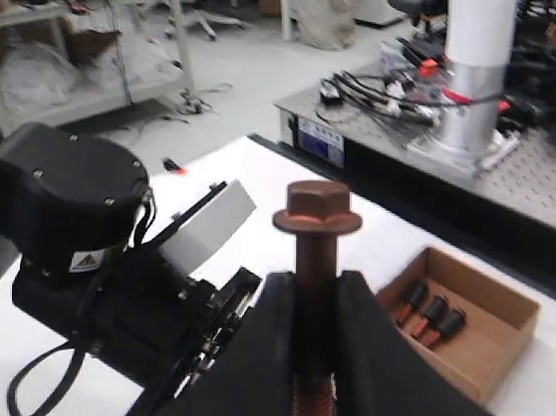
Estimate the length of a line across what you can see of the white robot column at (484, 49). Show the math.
True span ≈ 9.5 cm
Opposite edges: (447, 42), (509, 54)
Span in the image = √((509 − 447)² + (54 − 42)²) = 63 px
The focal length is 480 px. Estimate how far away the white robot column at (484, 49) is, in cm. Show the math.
Distance = focal length × true span / span in the image = 480 × 9.5 / 63 = 72.4 cm
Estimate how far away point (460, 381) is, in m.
0.478
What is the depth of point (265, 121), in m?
2.691
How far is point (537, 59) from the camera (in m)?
1.036
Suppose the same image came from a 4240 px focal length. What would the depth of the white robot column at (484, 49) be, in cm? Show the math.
Distance = focal length × true span / span in the image = 4240 × 9.5 / 63 = 639.4 cm
